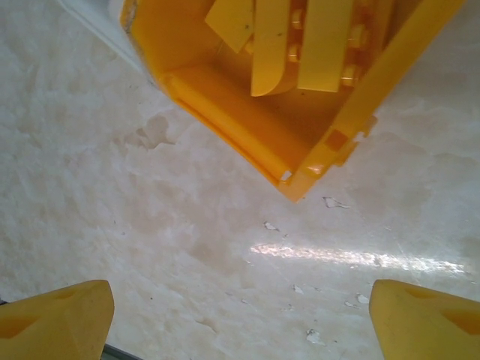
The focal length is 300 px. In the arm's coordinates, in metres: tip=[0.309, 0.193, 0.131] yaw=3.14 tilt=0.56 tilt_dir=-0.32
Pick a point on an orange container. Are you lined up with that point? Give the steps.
Orange container: pixel (287, 78)
Where the gripper would land: (336, 191)
Error right in the picture ~ -0.025 m
Error up in the picture ~ 0.071 m
Picture right, in the arm's axes = (cos(yaw), sin(yaw)) = (cos(3.14), sin(3.14)) = (-1.000, 0.002)
Picture up, in the arm's axes = (-sin(yaw), cos(yaw)) = (-0.002, -1.000)
Move = error right * picture right + error up * picture up = -0.025 * (-1.000, 0.002) + 0.071 * (-0.002, -1.000) = (0.025, -0.071) m
Goal = tip + move = (0.309, 0.193) + (0.025, -0.071) = (0.334, 0.122) m
Distance to move = sqrt(0.025**2 + (-0.071)**2) = 0.075 m
Lined up (within 0.02 m)? 0.075 >= 0.02, so no
